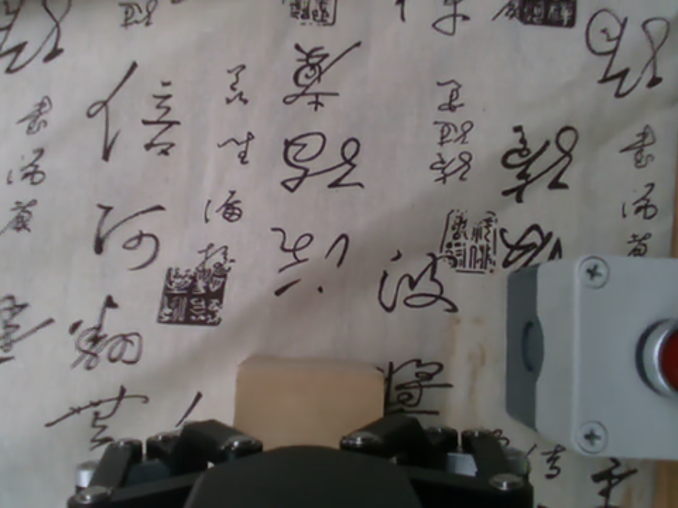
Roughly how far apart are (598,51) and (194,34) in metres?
0.205

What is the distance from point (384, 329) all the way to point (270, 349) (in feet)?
0.186

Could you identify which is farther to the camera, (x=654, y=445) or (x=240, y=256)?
(x=240, y=256)

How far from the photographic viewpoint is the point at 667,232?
0.327 metres

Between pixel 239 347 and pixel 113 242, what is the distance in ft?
0.264

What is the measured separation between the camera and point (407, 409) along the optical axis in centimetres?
31.2

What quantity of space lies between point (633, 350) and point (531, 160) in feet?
0.388

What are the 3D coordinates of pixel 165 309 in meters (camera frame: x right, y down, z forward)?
(-0.083, 0.027, 0.304)

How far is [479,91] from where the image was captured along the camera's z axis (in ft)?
1.068

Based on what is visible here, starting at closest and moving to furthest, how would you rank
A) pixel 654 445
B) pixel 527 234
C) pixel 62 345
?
pixel 654 445, pixel 62 345, pixel 527 234

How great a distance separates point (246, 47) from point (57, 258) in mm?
141

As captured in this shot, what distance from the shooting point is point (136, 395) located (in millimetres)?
300

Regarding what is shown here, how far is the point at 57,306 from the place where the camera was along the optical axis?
30.3 centimetres

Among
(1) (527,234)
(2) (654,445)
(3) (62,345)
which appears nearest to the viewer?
(2) (654,445)

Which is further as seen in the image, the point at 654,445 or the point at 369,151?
the point at 369,151

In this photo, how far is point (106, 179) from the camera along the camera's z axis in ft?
1.018

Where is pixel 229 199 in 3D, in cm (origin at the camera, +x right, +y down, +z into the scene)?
(-5.4, -2.7, 31.4)

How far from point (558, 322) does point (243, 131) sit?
6.79 inches

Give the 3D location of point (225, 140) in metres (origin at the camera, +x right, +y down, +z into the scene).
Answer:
(-0.057, -0.057, 0.317)

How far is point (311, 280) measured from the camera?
0.310m

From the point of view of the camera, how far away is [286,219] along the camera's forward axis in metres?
0.313

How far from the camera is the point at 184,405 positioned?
302 millimetres
